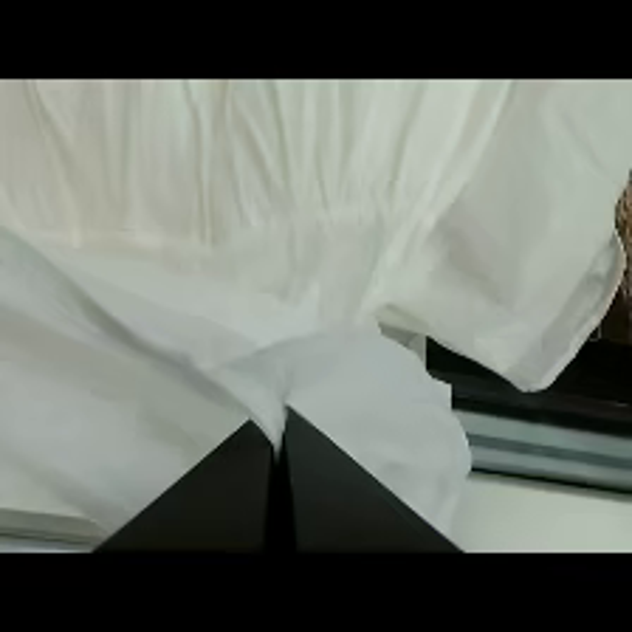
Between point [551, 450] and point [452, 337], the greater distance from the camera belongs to point [551, 450].
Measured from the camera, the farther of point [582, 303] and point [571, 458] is point [571, 458].
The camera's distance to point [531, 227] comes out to 32.2cm.
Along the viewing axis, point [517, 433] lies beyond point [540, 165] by 13.7cm.
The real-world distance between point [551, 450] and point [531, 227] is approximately 20.2cm.
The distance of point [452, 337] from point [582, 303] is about 11.7cm.
